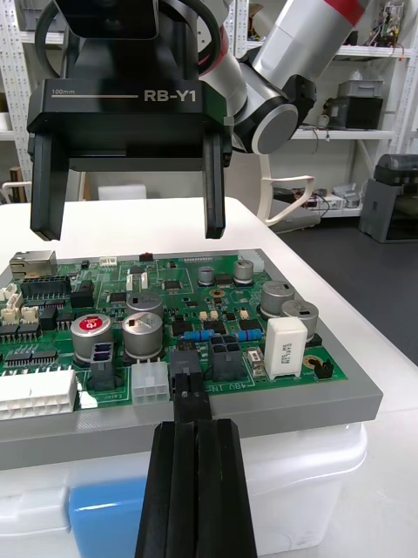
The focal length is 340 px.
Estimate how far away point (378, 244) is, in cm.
299.1
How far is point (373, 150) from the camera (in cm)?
318.2
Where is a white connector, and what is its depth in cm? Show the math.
Location: (58, 392)
Endpoints: (35, 373), (39, 415)
Apparent span = √((39 − 35)² + (415 − 373)²) = 42 px
Actual span ≈ 1.6 cm
Distance = focal length × actual span / apparent span = 340 × 1.6 / 42 = 13.0 cm
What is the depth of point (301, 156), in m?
3.31
